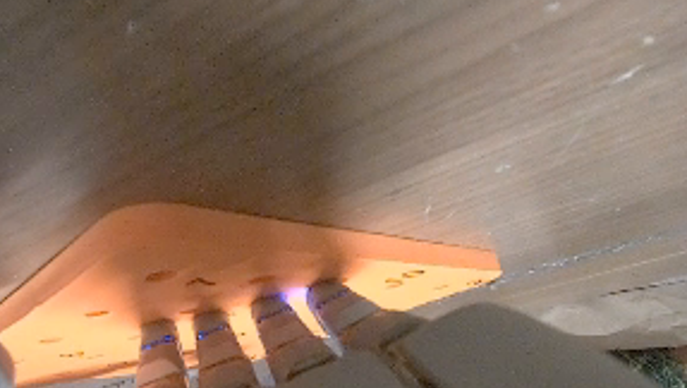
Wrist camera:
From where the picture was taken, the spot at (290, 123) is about 5.3 in away.
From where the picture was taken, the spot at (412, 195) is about 7.9 in away.
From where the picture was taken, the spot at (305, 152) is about 5.9 in away.
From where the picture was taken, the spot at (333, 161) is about 6.3 in away.
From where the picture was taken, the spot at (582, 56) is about 5.9 in away.
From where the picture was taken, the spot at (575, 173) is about 9.2 in away.
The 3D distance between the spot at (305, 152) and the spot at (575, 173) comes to 5.0 in.
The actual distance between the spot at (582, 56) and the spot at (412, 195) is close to 2.7 in.
